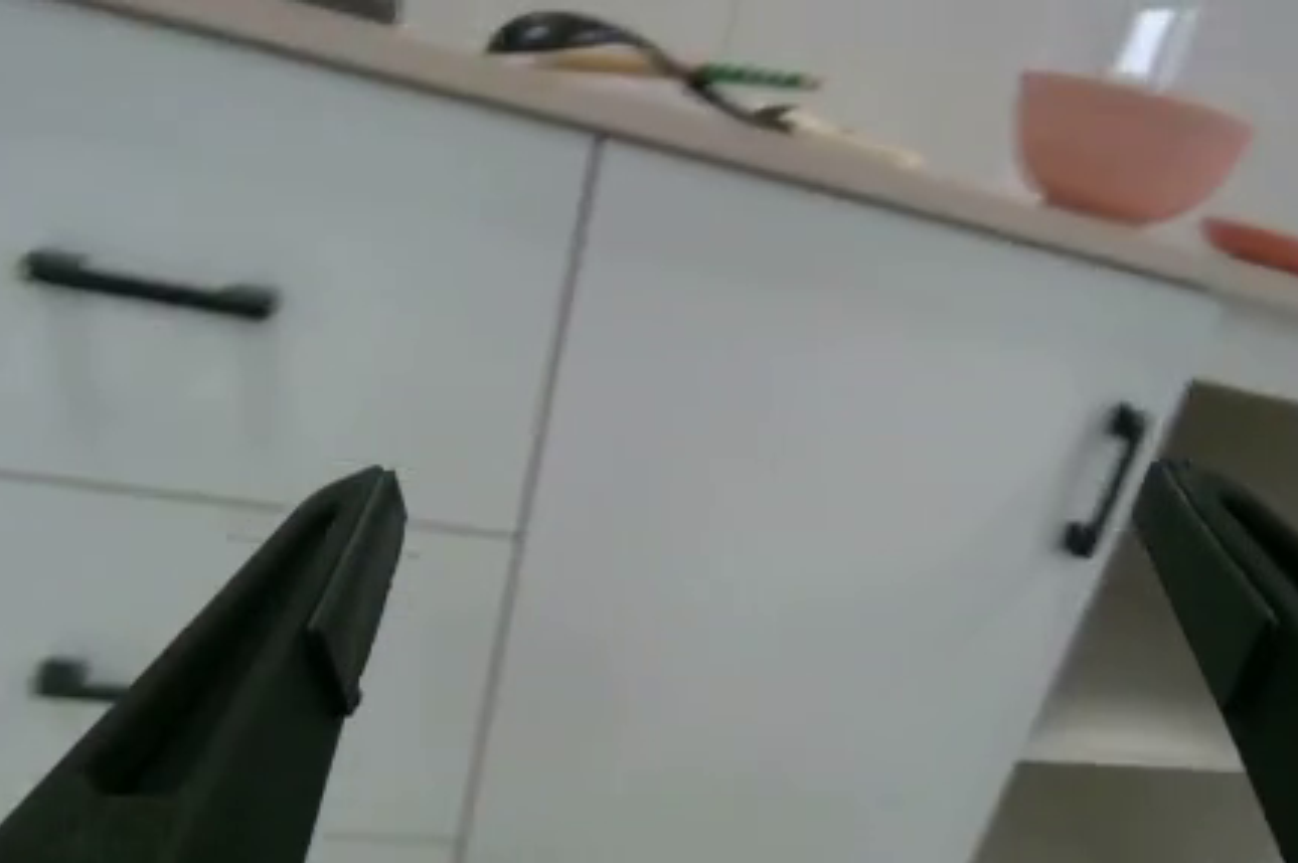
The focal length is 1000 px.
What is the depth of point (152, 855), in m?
0.073
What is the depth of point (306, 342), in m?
0.497
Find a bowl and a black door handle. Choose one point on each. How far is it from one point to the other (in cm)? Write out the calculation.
Bowl: pixel (1127, 152), depth ≈ 59.0 cm
Black door handle: pixel (61, 677), depth ≈ 52.9 cm
Gap in the image plane ≈ 66.7 cm
Depth gap = 59.0 − 52.9 = 6.1 cm
Straight-line distance = √(gap in the image plane² + depth gap²) = √(66.7² + 6.1²) = 67.0 cm
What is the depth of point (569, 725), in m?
0.627
